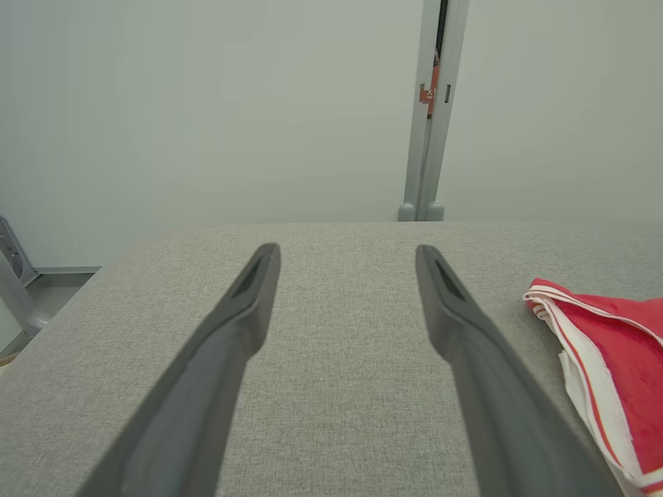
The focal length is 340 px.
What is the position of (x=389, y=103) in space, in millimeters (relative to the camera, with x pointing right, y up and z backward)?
(118, 294, -671)

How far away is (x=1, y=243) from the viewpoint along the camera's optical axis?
807 mm

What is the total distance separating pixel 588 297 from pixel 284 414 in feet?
0.850

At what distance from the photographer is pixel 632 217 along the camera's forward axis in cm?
82.1

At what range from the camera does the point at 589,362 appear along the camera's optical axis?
22.7cm

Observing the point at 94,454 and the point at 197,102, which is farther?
the point at 197,102

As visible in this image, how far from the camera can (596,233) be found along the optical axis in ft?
1.414

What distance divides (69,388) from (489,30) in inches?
31.20

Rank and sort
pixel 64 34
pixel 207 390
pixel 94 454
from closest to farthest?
pixel 207 390, pixel 94 454, pixel 64 34

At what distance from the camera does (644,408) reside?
20.1cm

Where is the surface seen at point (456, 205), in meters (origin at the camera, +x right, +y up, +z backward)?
(0.300, 0.103, -0.798)

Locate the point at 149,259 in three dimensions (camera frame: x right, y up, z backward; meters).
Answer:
(-0.217, -0.014, -0.403)

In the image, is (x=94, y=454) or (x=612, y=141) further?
(x=612, y=141)

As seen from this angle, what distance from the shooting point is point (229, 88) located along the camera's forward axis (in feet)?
2.132

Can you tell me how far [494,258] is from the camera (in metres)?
0.371

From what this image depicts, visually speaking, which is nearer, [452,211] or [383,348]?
[383,348]

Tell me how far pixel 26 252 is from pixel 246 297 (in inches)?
42.69

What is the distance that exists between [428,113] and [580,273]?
46.3 centimetres

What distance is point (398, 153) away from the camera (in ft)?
2.388

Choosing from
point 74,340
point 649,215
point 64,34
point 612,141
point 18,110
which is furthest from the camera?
point 649,215

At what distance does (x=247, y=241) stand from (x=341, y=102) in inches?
15.67

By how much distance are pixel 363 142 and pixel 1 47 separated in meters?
0.724

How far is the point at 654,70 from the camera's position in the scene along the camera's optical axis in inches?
24.94
